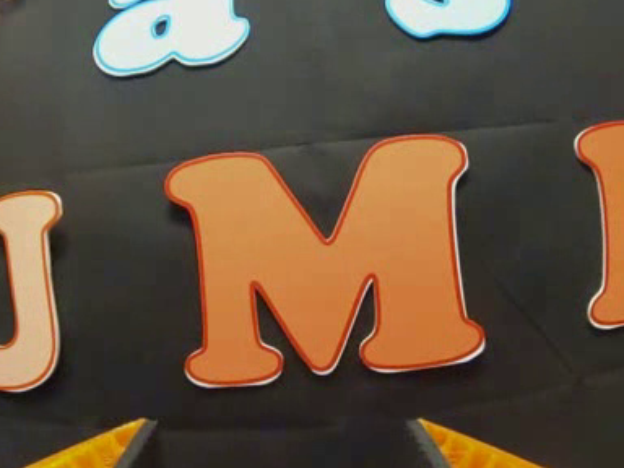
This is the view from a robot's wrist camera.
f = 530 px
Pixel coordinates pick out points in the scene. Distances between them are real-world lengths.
- how far pixel 368,446 from pixel 213,436
- Roughly 21.0 cm.
- How far away from the viewer does pixel 129,20 sit?
- Roughly 72.2 cm.
- Estimate the camera's range to pixel 213,436.
- Roughly 65.7 cm.
- Is it the case that pixel 592,194 is closer to the camera than pixel 62,15?
- Yes.
- I want to know how far pixel 346,0 is from the camera.
- Roughly 68.8 cm.
